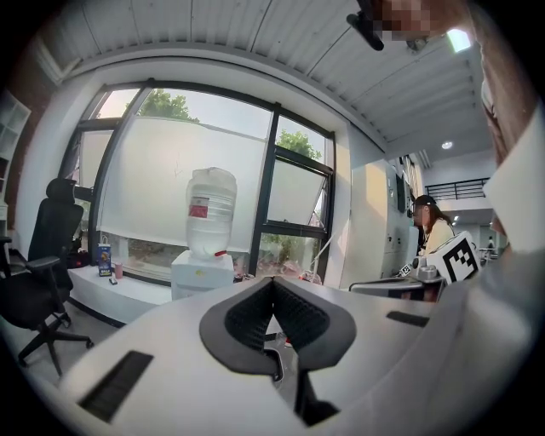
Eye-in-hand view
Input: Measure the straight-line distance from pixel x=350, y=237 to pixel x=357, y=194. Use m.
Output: about 0.47 meters
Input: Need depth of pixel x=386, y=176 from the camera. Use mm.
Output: about 934 millimeters
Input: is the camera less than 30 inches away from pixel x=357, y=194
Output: no
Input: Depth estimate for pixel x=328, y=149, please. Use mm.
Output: about 1673 millimeters
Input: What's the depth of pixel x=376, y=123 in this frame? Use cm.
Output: about 150 centimeters
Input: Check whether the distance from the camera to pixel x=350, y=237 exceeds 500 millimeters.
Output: yes
